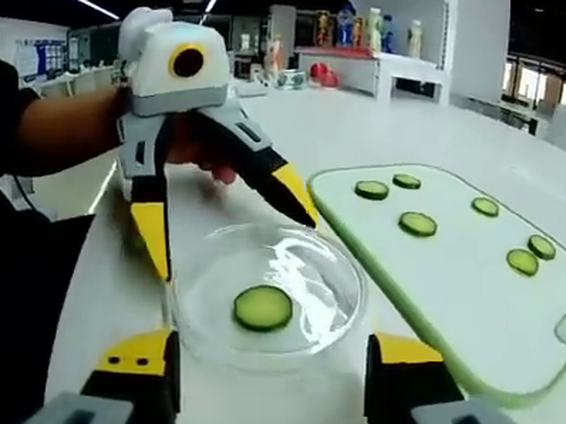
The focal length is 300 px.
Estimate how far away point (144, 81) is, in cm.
18.8
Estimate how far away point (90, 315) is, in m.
0.14
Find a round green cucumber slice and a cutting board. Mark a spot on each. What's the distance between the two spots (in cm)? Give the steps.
Round green cucumber slice: pixel (262, 310), depth ≈ 14.9 cm
Cutting board: pixel (508, 329), depth ≈ 12.4 cm
Gap across the image ≈ 14.6 cm
Depth gap = 14.9 - 12.4 = 2.5 cm
Straight-line distance = √(gap across the image² + depth gap²) = √(14.6² + 2.5²) = 14.8 cm
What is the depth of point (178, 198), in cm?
27.4
